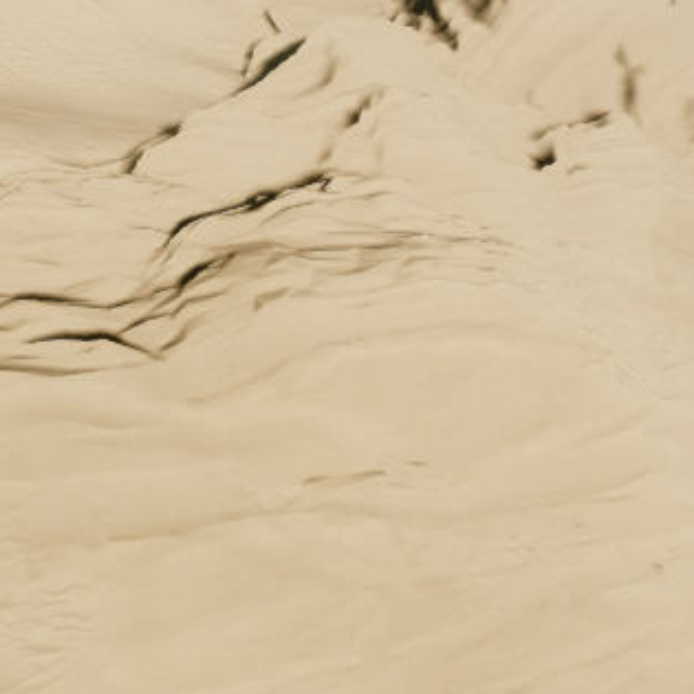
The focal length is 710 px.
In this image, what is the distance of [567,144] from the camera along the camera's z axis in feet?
82.6

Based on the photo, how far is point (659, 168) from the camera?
24.4 metres

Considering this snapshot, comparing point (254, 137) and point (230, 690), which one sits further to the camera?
point (254, 137)

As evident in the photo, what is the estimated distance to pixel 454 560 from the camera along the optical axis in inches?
606

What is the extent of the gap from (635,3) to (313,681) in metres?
25.4

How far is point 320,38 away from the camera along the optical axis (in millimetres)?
27445

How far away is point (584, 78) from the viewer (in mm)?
27000

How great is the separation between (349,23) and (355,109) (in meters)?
8.92

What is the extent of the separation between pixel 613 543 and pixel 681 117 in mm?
17693

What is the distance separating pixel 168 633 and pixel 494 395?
297 inches

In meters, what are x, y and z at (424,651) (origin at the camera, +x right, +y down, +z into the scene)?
(1.73, 6.18, 15.36)

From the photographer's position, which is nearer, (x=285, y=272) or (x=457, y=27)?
(x=285, y=272)

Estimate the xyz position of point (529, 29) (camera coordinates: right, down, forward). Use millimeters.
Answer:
(7540, -13156, 27057)

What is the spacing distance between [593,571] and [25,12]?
30915mm

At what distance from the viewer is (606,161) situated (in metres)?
24.5

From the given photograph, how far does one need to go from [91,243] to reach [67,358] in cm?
517

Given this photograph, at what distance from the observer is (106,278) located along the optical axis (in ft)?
57.0

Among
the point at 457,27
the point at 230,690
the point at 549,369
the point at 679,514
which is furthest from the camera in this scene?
the point at 457,27

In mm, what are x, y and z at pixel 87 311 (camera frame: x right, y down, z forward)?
(-5193, -842, 15713)

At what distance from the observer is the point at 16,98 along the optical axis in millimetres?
27878

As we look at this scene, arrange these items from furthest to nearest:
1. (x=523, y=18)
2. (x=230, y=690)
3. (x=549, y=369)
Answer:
(x=523, y=18)
(x=549, y=369)
(x=230, y=690)

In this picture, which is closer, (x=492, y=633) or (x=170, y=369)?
(x=170, y=369)

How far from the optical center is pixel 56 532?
12.8 m
